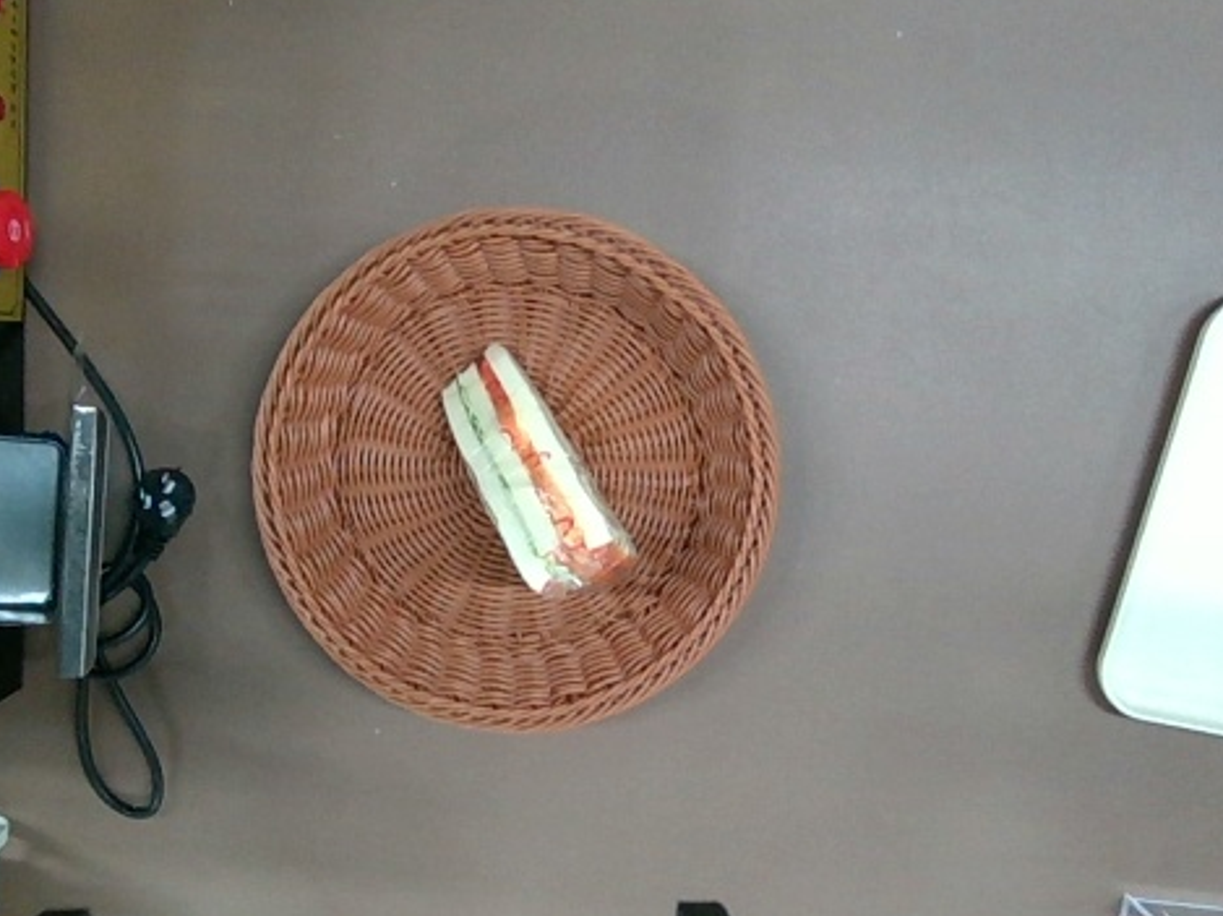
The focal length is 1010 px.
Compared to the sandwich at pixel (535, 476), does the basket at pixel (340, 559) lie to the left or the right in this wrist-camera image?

left

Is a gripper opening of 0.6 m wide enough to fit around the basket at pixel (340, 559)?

yes

